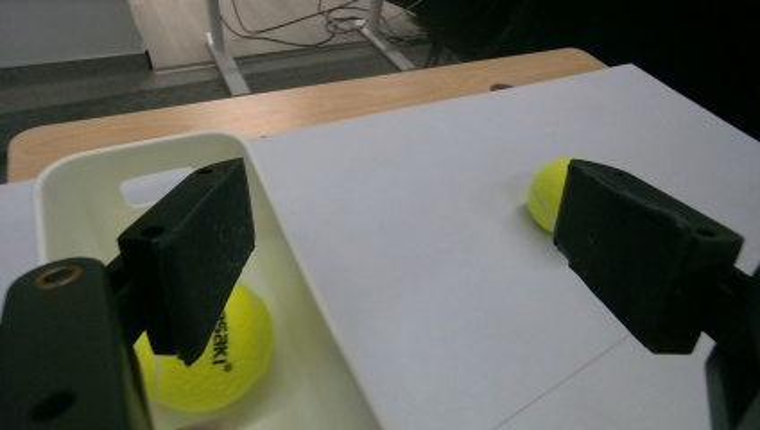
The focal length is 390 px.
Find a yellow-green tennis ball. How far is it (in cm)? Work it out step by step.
Pixel: (547, 185)
Edge pixels: (538, 225), (552, 162)
Size in the image = sqrt((552 - 538)^2 + (225 - 162)^2) = 65 px
Physical size ≈ 5.3 cm
Distance from the camera = focal length * physical size / size in the image = 390 * 5.3 / 65 = 31.8 cm
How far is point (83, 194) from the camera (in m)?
0.212
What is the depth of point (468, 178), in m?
0.376
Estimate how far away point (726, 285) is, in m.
0.067
